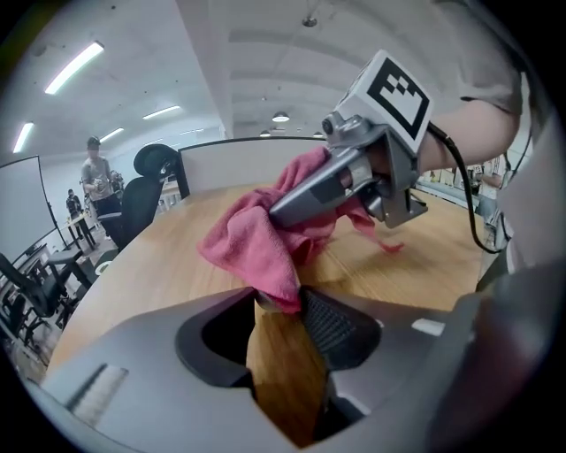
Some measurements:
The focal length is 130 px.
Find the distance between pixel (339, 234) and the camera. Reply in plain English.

Along the camera's viewing axis, pixel (339, 234) is 0.218 m out.

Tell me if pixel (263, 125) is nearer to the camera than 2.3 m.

no

